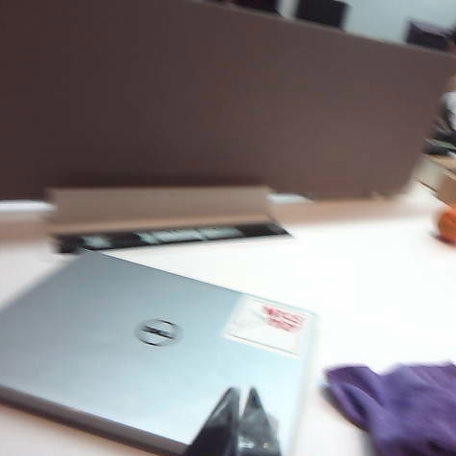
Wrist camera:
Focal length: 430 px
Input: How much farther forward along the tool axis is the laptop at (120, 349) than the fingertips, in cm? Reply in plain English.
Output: Moving straight along its axis, the tool tip reaches the level of the laptop at (120, 349) after 25.6 cm.
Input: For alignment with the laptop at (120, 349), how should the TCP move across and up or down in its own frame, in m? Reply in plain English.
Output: Aligning the claw with the laptop at (120, 349) in gripper coordinates takes 0.157 m left and 0.233 m down.
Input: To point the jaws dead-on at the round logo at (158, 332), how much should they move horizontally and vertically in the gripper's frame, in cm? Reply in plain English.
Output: The sideways and vertical offset from the gripper's axis to the round logo at (158, 332) is 12.9 cm left and 24.1 cm down.
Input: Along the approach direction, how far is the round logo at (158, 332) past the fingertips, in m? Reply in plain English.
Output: For the fingertips to be even with the round logo at (158, 332), the arm must advance 0.289 m.
